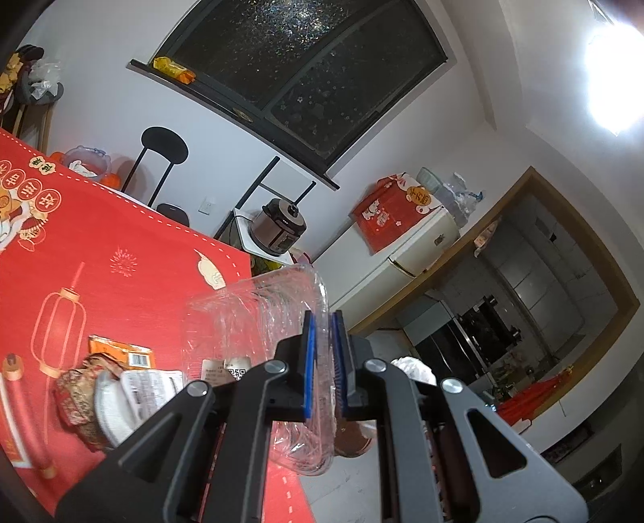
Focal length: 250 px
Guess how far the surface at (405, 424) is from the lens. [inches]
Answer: 1.9 in
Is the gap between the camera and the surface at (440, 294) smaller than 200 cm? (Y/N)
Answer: N
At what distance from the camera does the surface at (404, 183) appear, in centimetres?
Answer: 165.9 cm
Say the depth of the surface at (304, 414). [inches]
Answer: 2.4 in
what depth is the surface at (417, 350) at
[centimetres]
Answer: 306.4 cm
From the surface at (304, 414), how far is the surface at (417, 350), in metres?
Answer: 3.500 m
